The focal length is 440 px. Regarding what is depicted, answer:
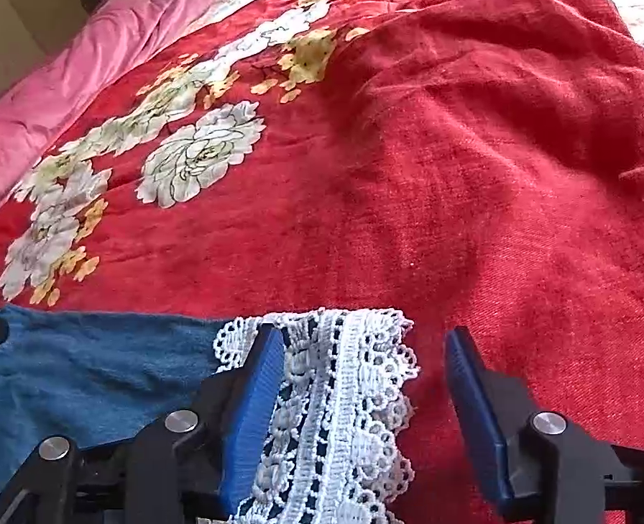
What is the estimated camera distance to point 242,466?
0.251ft

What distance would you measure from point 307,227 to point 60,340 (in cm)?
14.5

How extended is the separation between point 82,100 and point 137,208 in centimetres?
60.0

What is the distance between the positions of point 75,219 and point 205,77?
18.4 centimetres

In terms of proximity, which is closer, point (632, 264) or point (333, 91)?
point (632, 264)

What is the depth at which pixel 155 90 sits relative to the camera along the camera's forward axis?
18.90 inches

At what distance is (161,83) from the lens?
19.16 inches

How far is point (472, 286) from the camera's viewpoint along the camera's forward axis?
0.14 metres

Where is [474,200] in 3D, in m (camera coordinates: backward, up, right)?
(-0.155, 0.022, 0.056)

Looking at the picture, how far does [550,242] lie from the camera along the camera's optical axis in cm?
13.7

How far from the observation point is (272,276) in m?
0.18

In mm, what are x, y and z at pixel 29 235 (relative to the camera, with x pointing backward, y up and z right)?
(-381, 21, -302)

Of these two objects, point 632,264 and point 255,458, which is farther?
point 632,264

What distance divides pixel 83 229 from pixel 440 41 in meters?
0.29

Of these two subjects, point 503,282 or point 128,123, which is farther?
point 128,123

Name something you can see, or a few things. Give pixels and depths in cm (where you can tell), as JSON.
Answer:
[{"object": "blue pants", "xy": [65, 373], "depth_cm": 18.7}, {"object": "bedspread", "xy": [510, 187], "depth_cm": 15.1}, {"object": "lace hem", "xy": [325, 461]}]

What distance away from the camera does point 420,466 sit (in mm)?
111

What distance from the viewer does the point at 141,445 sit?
71 millimetres
